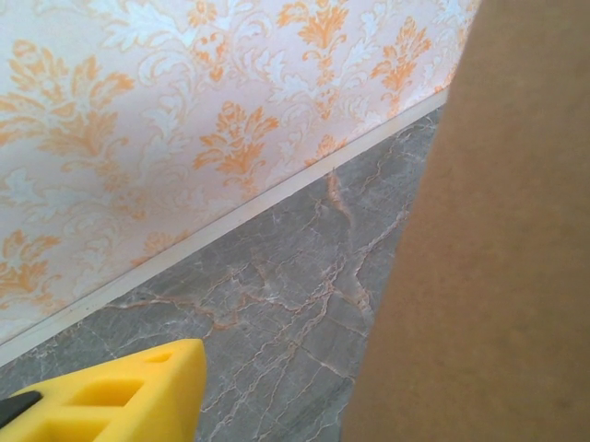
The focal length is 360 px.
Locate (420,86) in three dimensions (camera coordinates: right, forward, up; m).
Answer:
(0.109, 0.302, 0.114)

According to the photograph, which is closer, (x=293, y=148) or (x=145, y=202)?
(x=145, y=202)

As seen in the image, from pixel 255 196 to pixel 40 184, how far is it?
12.7cm

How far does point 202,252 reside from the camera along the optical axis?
224mm

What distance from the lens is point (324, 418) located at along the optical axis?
0.17 metres

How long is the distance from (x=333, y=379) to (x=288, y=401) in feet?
0.08

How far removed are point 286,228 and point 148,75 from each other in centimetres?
11.4

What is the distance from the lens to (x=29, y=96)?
14.5 centimetres

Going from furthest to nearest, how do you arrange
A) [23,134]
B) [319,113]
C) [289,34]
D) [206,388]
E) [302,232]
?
[319,113] → [302,232] → [289,34] → [206,388] → [23,134]

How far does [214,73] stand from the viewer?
0.19 metres

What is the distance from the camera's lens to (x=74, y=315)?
0.21 metres

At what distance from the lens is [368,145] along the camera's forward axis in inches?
10.68

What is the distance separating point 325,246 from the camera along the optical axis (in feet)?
0.72

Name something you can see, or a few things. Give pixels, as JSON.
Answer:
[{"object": "cardboard panel", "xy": [489, 259]}]

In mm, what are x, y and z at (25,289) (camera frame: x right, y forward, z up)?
(-148, 201, -38)

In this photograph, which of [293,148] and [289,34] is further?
[293,148]

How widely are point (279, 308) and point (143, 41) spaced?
14.4 centimetres

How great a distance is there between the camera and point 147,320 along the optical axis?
0.654ft
